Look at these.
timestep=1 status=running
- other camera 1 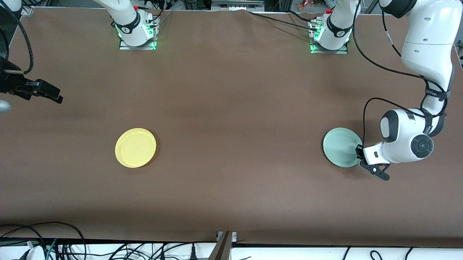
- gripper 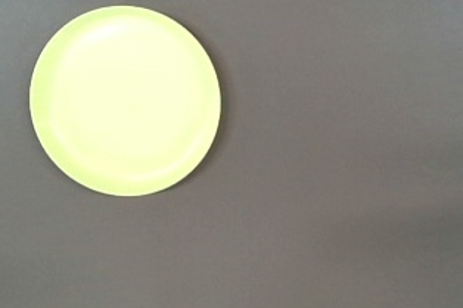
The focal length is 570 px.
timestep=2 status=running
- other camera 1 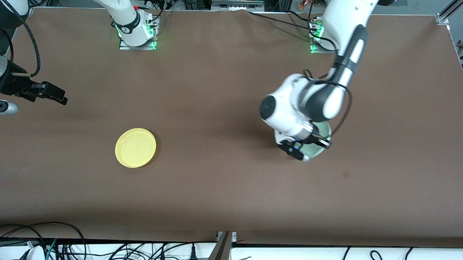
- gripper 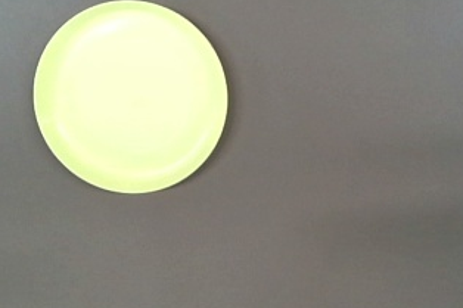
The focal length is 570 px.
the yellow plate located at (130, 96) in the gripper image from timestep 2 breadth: 18.7 cm
